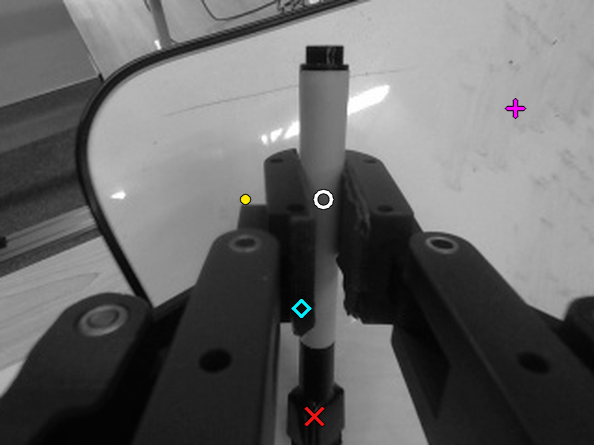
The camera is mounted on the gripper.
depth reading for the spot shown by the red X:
0.121m
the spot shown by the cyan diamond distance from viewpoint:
0.086m
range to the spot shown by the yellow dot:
0.126m
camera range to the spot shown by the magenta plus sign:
0.165m
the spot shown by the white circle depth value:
0.102m
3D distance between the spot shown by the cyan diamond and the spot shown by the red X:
0.053m
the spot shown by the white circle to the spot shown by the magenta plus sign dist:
0.111m
